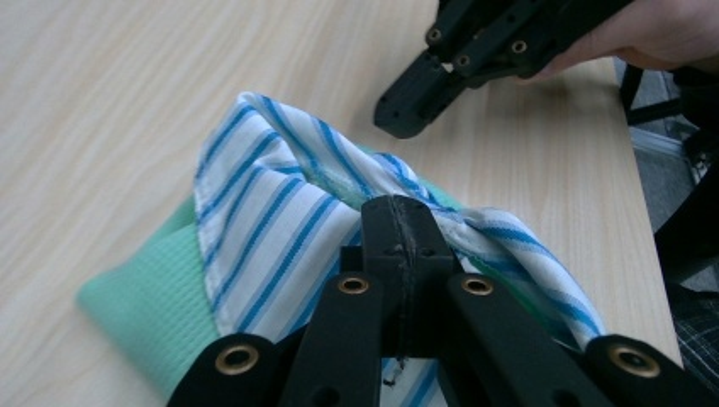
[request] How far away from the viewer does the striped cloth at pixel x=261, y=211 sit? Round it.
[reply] Approx. 12 cm
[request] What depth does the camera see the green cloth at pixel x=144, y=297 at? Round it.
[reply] Approx. 14 cm
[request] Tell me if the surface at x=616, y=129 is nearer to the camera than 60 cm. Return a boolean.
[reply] True
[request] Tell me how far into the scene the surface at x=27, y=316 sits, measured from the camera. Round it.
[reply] Approx. 14 cm
